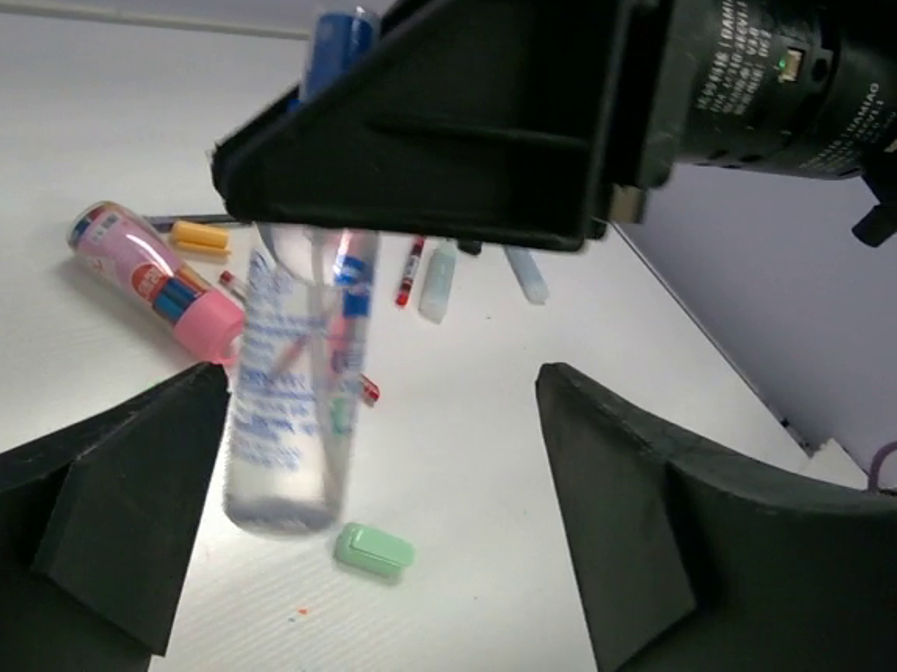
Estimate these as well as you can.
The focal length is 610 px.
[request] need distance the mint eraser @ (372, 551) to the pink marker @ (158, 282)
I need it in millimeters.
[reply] 213 millimeters
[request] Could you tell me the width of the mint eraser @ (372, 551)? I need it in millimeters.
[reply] 27 millimeters
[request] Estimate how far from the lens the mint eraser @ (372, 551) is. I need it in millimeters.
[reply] 363 millimeters
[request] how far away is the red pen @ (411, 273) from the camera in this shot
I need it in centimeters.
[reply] 54.5 centimeters
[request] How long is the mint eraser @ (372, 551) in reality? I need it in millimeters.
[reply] 47 millimeters
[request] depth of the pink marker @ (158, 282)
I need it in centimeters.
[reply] 38.5 centimeters
